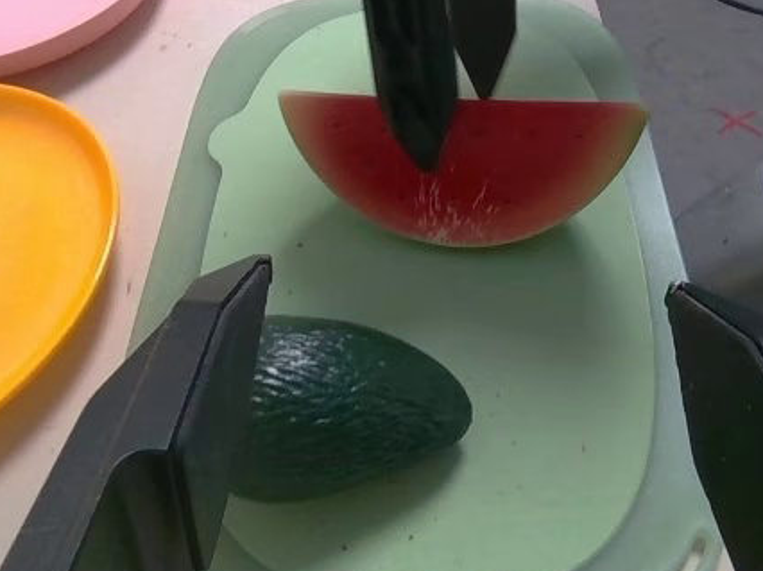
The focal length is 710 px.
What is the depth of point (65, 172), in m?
0.33
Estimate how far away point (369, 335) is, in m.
0.23
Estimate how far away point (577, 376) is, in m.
0.26
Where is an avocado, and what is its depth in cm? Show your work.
Pixel: (351, 405)
Endpoints: (341, 489), (376, 330)
Size in the image = √((376 - 341)² + (489 - 330)²) = 163 px
Real size ≈ 4.9 cm
Distance from the camera = focal length × real size / size in the image = 710 × 4.9 / 163 = 21.3 cm
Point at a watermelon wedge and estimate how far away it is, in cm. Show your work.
Pixel: (523, 163)
Endpoints: (310, 166), (614, 176)
Size in the image = √((614 - 310)² + (176 - 166)²) = 304 px
Real size ≈ 11.6 cm
Distance from the camera = focal length × real size / size in the image = 710 × 11.6 / 304 = 27.1 cm
